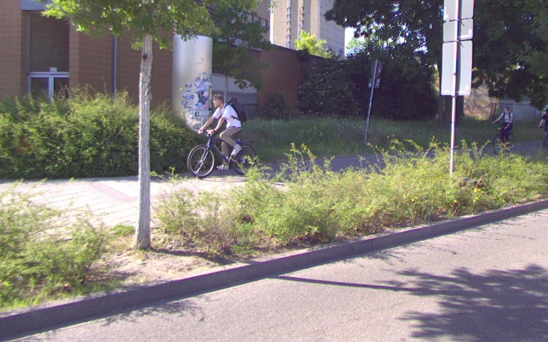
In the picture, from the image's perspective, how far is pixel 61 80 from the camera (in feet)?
64.8

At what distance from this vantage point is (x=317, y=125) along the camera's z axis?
56.4ft

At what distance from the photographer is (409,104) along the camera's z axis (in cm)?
3458

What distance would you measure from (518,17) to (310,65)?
45.4ft

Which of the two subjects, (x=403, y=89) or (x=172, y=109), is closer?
(x=172, y=109)

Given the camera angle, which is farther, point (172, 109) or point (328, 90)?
point (328, 90)

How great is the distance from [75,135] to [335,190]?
580 centimetres

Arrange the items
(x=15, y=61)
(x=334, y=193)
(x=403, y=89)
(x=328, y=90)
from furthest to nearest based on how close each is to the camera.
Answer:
(x=403, y=89), (x=328, y=90), (x=15, y=61), (x=334, y=193)

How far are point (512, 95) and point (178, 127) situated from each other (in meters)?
28.5

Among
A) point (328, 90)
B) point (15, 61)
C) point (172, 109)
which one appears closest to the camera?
point (172, 109)

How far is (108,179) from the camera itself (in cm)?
969

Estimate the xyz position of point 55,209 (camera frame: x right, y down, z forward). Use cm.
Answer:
(-296, 49, 704)

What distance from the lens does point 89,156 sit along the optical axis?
989cm

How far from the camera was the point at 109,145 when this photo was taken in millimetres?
10077

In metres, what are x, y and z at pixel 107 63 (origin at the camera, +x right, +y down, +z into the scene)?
(-6.03, -3.78, 18.24)

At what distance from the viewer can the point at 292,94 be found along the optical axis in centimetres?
3088

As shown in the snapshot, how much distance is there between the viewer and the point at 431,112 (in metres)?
35.4

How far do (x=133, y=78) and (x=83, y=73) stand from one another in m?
2.32

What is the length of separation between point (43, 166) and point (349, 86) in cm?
2446

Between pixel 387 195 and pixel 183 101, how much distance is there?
6.46 m

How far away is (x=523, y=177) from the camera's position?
9468mm

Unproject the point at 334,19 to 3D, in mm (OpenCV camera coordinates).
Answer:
(3953, -9487, 31450)

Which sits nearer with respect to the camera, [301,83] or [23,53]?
[23,53]
